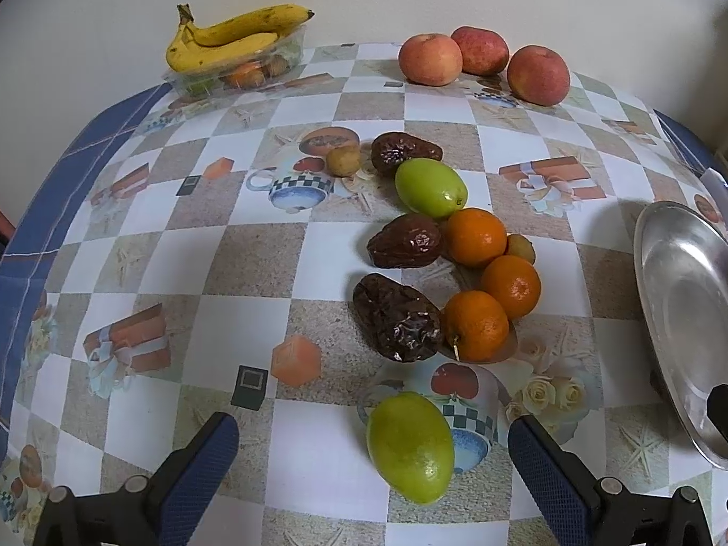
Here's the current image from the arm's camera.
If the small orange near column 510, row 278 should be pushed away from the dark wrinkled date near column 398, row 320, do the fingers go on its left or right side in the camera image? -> left
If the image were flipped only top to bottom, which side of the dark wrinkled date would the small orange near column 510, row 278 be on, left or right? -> right
